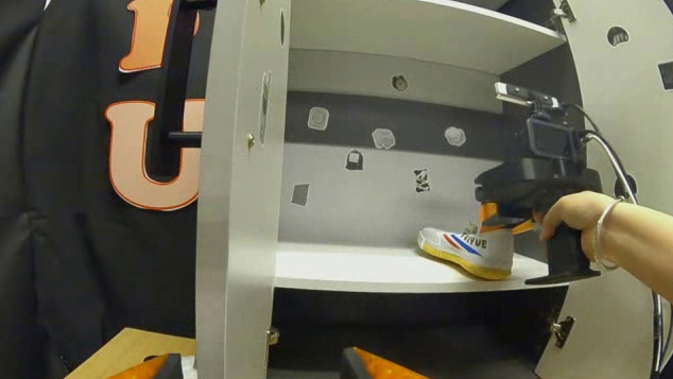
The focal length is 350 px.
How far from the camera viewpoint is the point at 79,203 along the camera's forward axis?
70.3 cm

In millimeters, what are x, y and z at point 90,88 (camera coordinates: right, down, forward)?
(-666, -338, 728)

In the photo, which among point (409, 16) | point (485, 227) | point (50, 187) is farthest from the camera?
point (50, 187)

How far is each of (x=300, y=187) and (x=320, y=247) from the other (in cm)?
12.8

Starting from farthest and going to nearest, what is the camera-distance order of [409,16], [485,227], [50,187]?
1. [50,187]
2. [409,16]
3. [485,227]

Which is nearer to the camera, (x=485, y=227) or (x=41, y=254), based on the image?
(x=485, y=227)

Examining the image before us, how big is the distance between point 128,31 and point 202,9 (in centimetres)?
86.6

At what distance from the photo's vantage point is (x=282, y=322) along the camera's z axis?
585mm

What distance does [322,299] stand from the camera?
0.60 m

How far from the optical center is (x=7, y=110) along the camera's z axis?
0.53 m

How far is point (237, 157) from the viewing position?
0.451 ft

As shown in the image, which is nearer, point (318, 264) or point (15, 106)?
point (318, 264)

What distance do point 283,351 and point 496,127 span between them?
25.02 inches

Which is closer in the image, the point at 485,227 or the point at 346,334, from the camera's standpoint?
the point at 485,227

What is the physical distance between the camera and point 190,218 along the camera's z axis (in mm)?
754

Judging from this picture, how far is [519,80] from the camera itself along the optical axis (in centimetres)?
61.2

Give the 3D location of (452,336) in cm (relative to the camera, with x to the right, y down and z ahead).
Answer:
(23.9, 31.0, 57.4)

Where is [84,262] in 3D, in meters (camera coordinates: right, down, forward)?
(-0.643, 0.217, 0.681)

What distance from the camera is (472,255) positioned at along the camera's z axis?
414 mm

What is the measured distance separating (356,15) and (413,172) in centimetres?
33.7

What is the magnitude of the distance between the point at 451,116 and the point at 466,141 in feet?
0.21

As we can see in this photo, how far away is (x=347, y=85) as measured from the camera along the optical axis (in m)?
0.62

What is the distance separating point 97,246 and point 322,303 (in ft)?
2.01
